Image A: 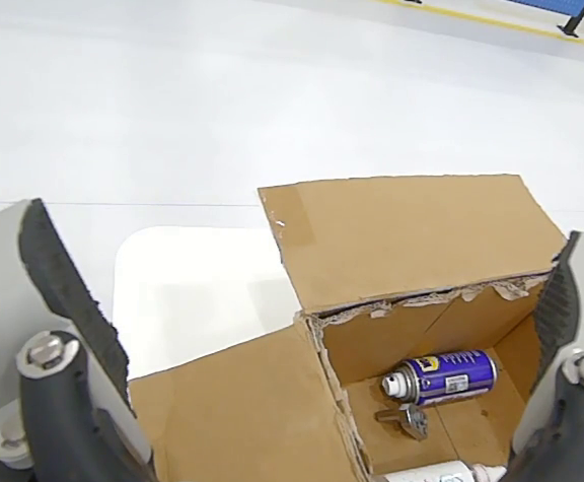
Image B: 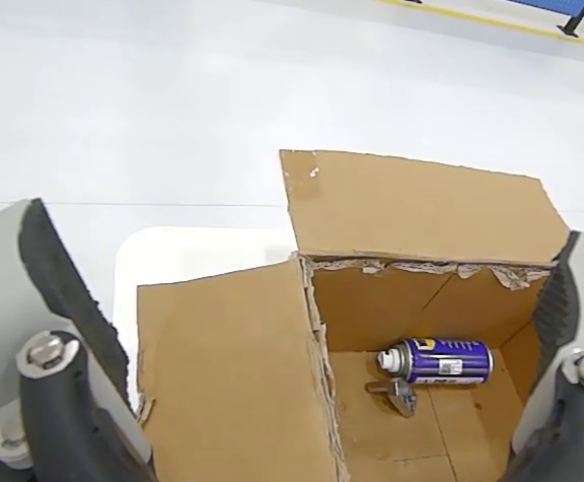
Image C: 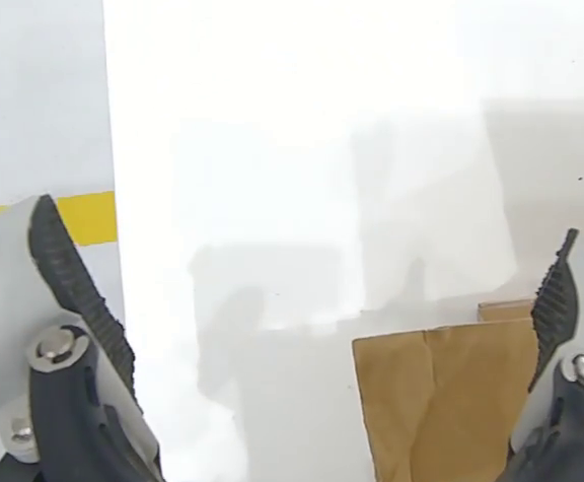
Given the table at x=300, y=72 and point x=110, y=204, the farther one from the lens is point x=110, y=204.
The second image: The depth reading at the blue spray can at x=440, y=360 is 48.0 cm.
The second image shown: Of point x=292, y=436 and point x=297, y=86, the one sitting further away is point x=297, y=86.
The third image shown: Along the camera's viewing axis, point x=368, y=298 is 27.3 cm out.
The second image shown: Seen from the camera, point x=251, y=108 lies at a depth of 189.5 cm.
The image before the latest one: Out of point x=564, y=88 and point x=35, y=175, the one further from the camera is point x=564, y=88.
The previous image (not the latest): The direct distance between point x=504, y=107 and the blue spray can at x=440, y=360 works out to 244.6 cm.
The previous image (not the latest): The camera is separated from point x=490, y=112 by 246.2 cm.
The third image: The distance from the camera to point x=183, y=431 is 24.7 cm.
